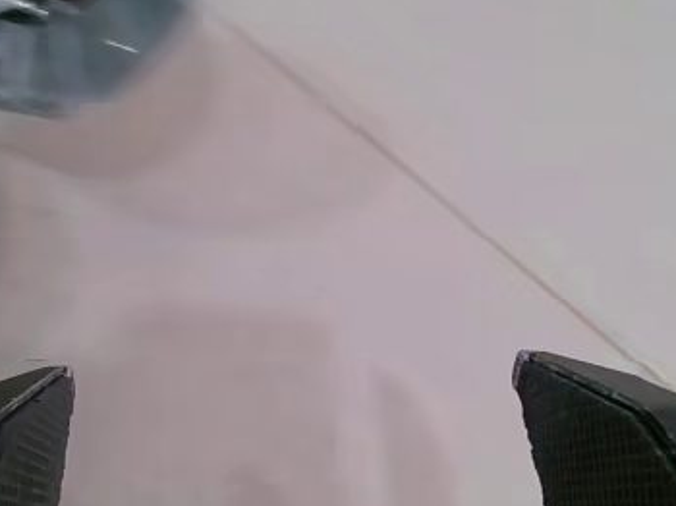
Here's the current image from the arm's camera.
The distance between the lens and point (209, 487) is 14.9 cm.
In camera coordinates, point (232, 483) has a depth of 15.2 cm.
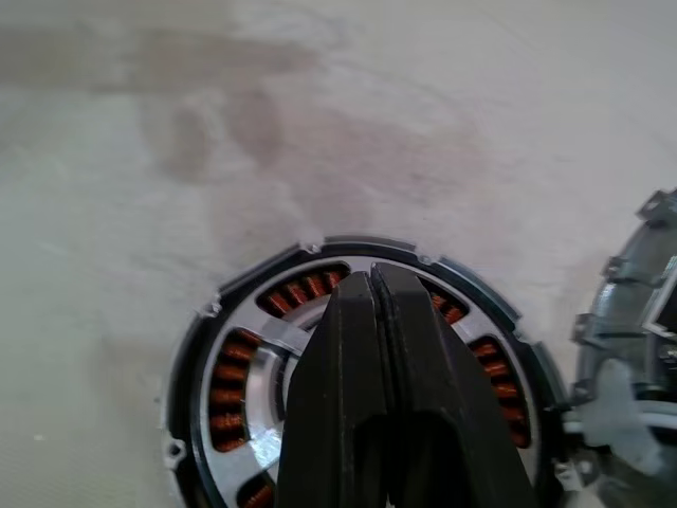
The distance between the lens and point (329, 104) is 21.4 cm.
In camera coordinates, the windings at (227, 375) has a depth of 10.4 cm.
